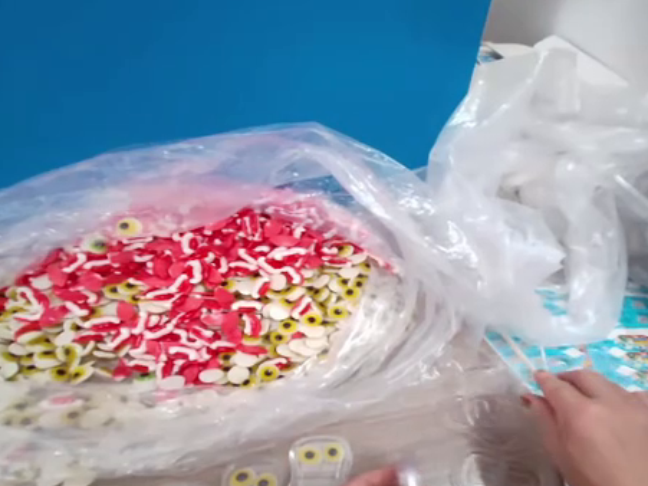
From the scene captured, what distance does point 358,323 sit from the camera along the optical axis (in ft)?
1.378

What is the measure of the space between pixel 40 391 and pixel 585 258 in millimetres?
582

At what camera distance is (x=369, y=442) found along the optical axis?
37.3 cm

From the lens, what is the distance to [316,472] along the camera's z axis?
0.349 m

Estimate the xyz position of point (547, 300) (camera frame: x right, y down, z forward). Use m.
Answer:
(0.262, 0.090, 0.486)

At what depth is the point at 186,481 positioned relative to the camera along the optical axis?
1.162ft

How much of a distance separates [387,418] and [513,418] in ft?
0.384

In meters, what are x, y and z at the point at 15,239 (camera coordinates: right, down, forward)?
(-0.247, 0.001, 0.411)

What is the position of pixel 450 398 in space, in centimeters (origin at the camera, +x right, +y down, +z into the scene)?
(12.1, 19.9, 39.9)

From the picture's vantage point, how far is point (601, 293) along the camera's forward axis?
45.2cm

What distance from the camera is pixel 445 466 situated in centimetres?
34.5

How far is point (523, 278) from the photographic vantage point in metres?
0.328

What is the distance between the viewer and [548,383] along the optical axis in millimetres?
305

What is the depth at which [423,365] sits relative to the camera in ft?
1.181

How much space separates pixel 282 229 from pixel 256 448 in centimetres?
27.3
